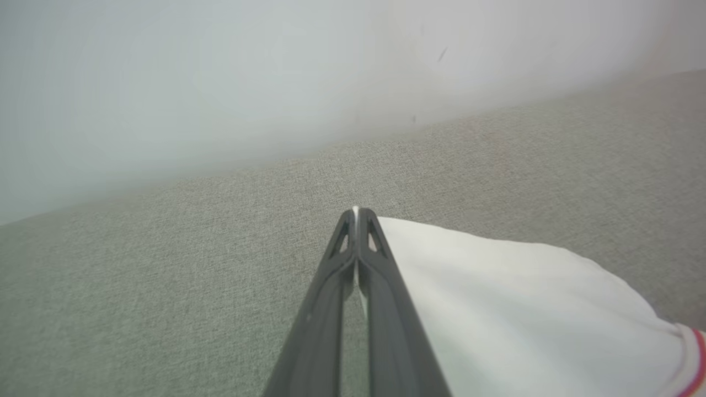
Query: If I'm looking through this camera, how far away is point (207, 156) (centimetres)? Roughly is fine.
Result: 35 cm
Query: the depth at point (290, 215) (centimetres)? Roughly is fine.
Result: 18 cm
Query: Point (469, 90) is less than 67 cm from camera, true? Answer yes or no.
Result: yes
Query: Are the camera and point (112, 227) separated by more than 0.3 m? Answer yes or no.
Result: no
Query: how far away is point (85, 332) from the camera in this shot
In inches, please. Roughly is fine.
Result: 5 in
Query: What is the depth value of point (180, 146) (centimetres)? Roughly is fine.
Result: 32 cm
